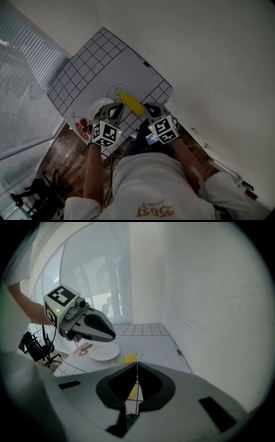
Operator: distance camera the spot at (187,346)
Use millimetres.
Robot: 216
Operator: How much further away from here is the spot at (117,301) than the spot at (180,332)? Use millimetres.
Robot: 289
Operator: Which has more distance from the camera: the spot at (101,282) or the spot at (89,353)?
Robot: spot at (101,282)
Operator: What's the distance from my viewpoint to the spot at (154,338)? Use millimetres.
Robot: 381
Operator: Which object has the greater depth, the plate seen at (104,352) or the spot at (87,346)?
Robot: spot at (87,346)
